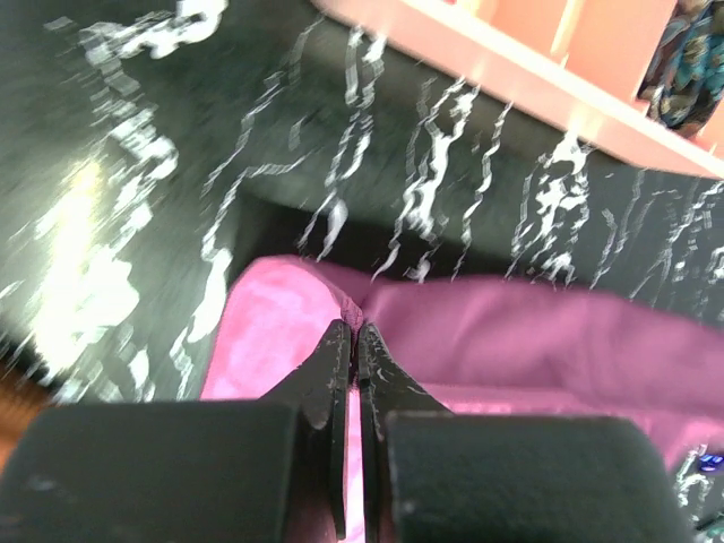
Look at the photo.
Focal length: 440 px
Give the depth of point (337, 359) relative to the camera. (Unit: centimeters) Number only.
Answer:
10.5
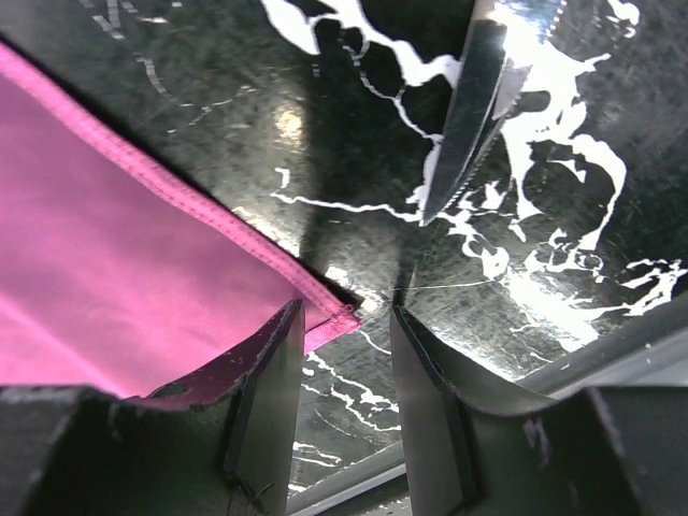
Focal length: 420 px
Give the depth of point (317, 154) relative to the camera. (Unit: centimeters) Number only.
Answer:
11.6
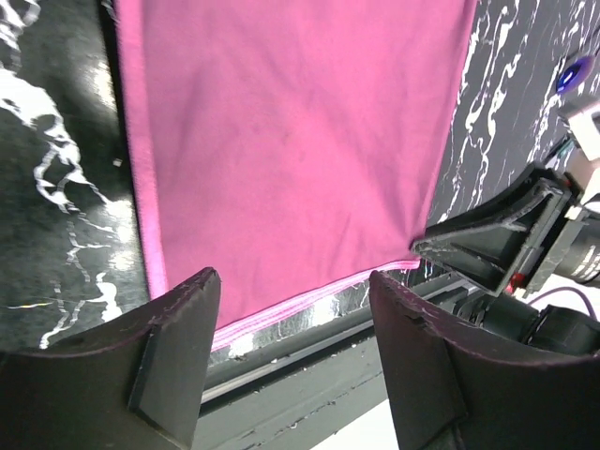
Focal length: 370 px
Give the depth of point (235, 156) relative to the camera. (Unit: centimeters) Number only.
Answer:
20.3
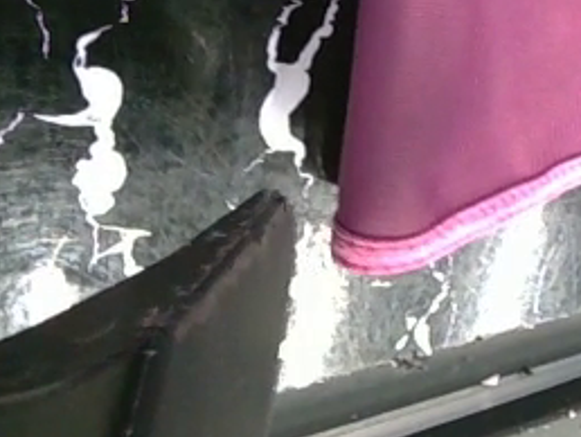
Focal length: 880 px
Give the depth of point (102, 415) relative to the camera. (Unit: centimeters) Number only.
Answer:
7.4
